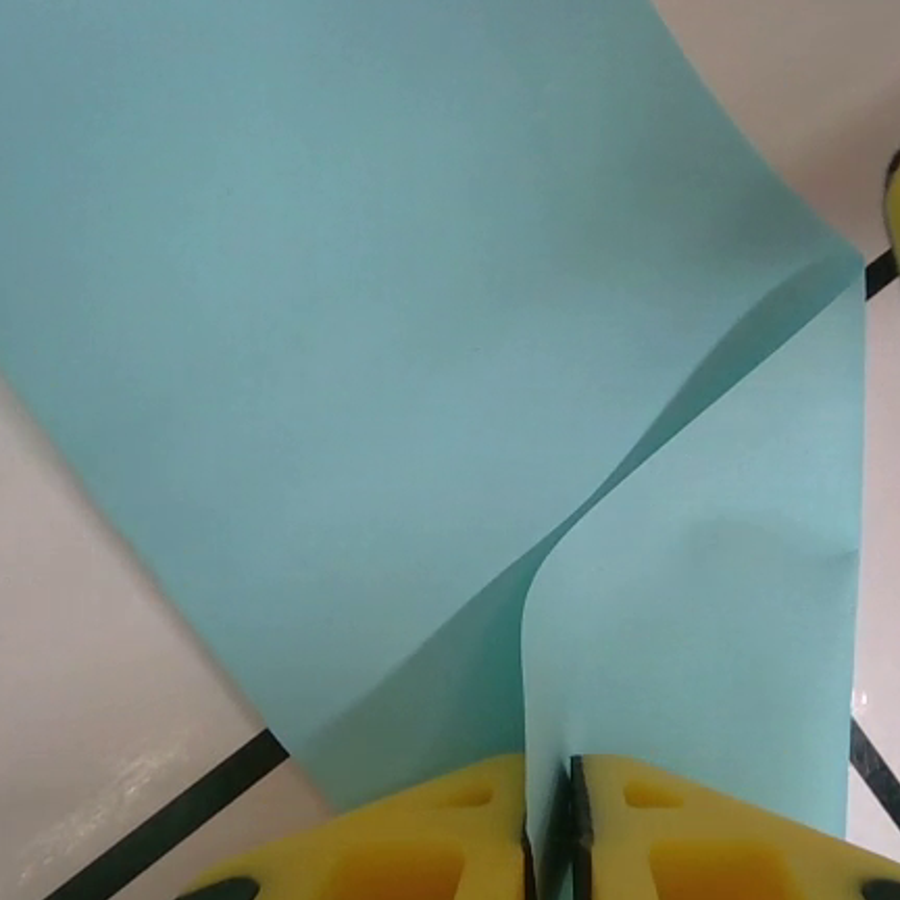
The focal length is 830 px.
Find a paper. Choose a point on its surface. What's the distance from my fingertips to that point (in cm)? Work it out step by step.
Where the fingertips would meet: at (558, 792), depth ≈ 9.4 cm
Paper: at (353, 278), depth ≈ 9.8 cm
Ahead = object depth − fingertip depth = 9.8 − 9.4 = 0.4 cm
Right of the fingertips ≈ -2.4 cm
Down from the fingertips ≈ -6.0 cm
Total distance = √(ahead² + right² + down²) = √(0.4² + (-2.4)² + (-6.0)²) = 6.5 cm
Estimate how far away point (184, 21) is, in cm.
9.6
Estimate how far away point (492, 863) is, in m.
0.066
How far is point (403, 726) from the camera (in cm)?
9.2
